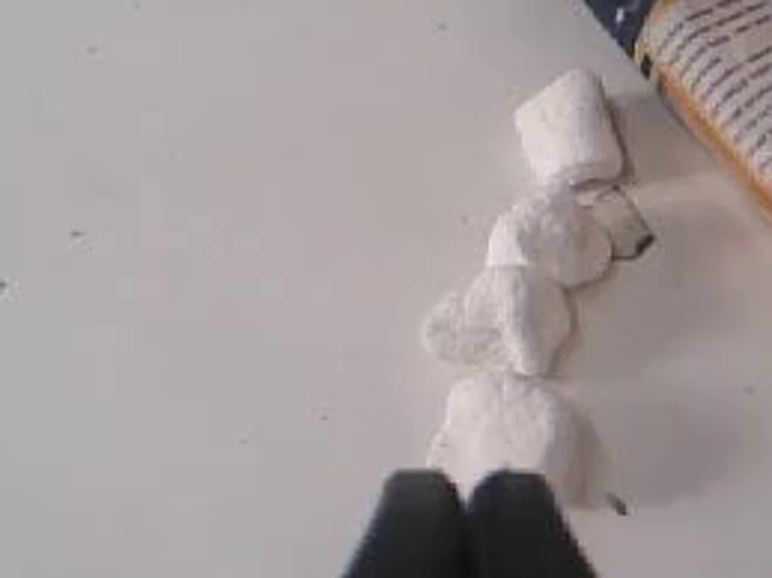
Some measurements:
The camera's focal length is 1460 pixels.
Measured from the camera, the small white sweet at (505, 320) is 0.287 meters away.
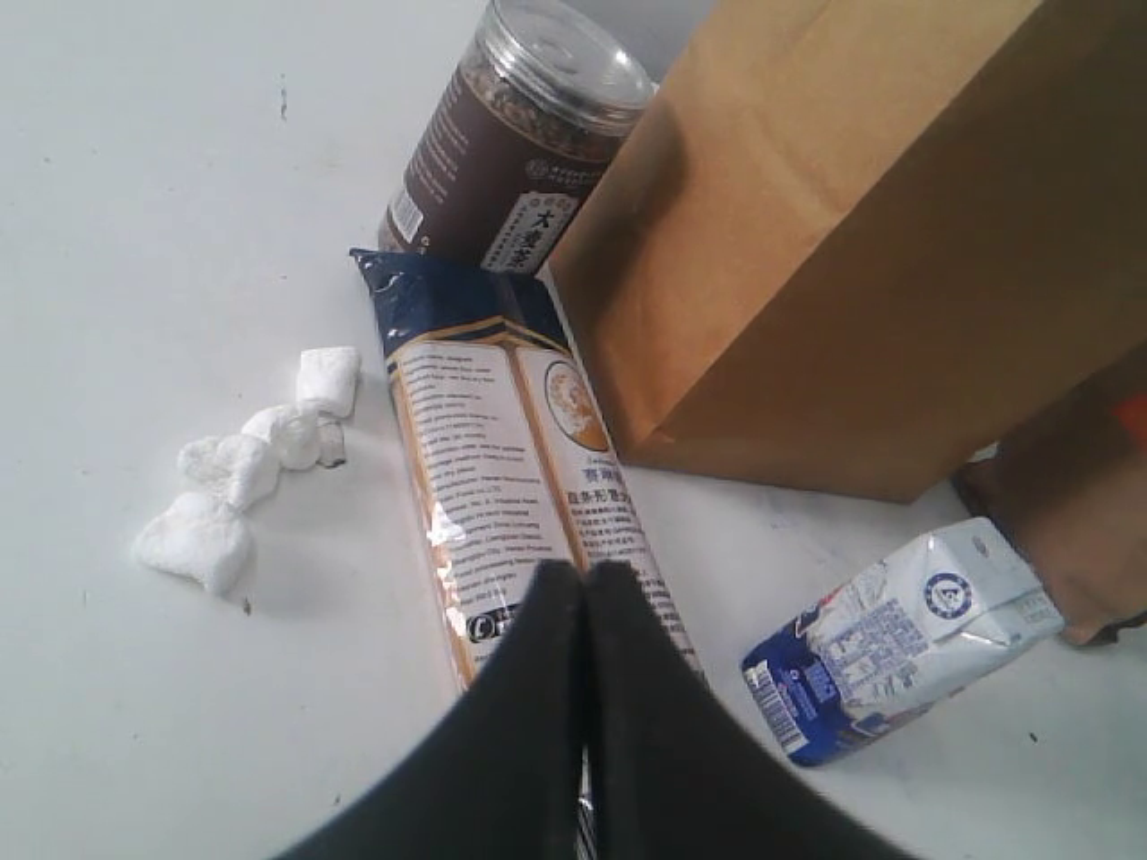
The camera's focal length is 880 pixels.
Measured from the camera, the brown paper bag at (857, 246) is 0.296 meters away.
